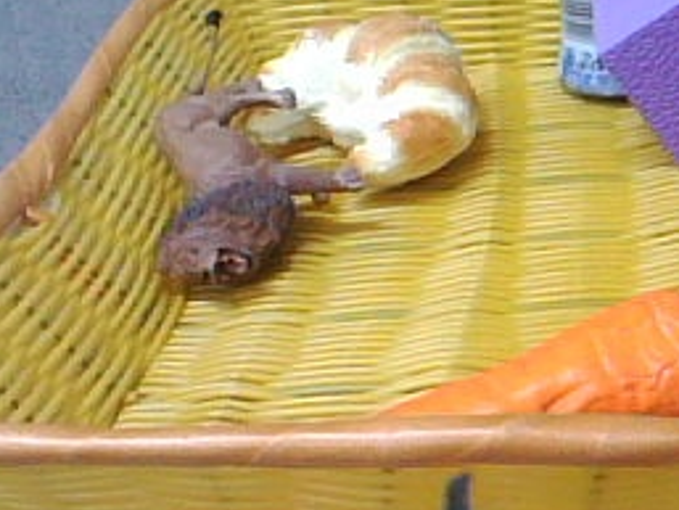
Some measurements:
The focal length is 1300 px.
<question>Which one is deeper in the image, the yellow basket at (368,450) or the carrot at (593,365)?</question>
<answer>the carrot</answer>
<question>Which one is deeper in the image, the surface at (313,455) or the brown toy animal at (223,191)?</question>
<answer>the brown toy animal at (223,191)</answer>
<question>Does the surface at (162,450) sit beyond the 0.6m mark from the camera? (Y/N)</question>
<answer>N</answer>
